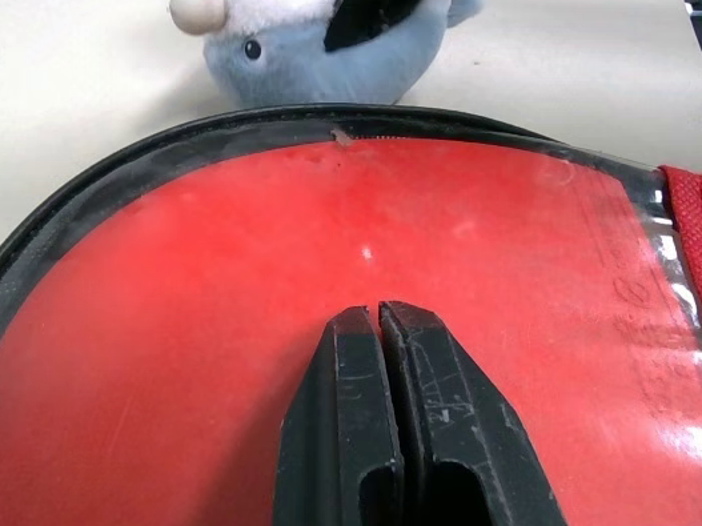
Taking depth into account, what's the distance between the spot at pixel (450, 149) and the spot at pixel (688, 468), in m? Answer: My estimate is 0.09 metres.
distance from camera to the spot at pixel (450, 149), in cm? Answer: Its depth is about 15 centimetres.
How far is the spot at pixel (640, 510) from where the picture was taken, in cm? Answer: About 9 centimetres.
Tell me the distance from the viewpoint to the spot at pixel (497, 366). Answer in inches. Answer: Looks like 4 inches.
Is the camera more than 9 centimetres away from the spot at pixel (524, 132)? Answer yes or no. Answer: Yes
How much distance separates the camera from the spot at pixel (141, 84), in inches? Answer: Its depth is about 8 inches.
